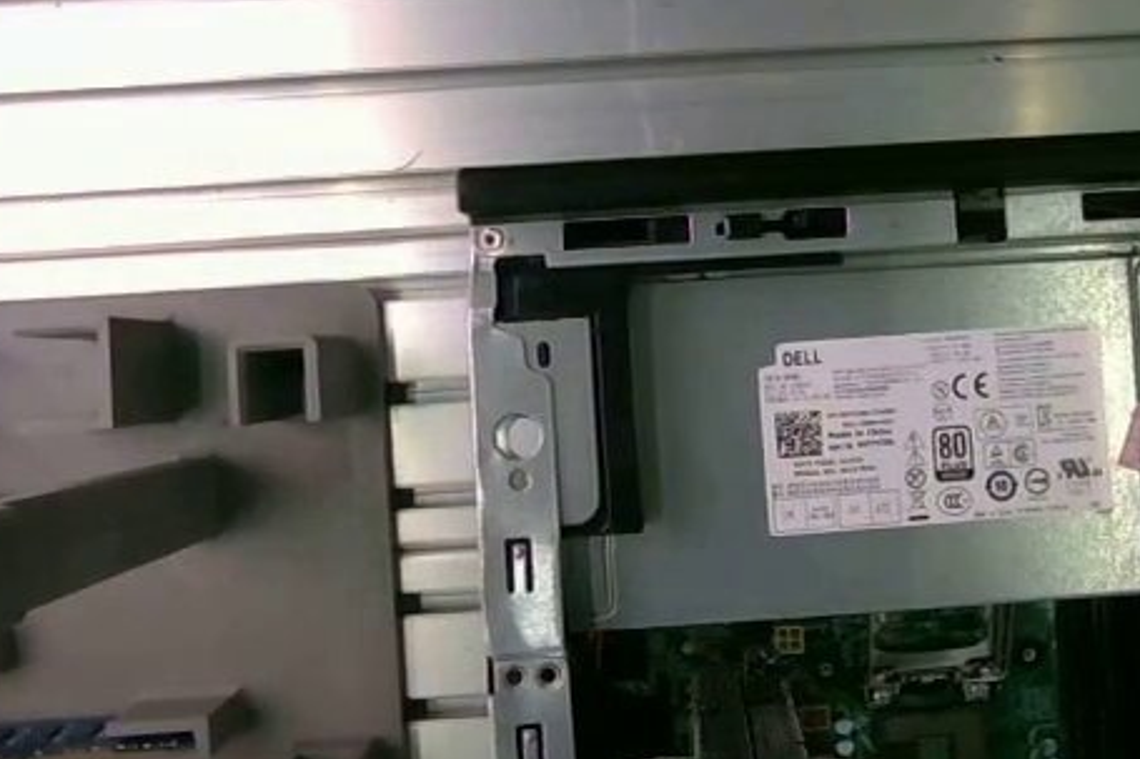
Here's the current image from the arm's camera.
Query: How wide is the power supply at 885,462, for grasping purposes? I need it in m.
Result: 0.078
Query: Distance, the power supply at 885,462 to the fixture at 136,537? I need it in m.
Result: 0.240
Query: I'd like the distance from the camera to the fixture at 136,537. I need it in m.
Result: 0.312
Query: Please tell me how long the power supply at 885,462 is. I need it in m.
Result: 0.112
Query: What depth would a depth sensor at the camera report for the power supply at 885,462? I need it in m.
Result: 0.220
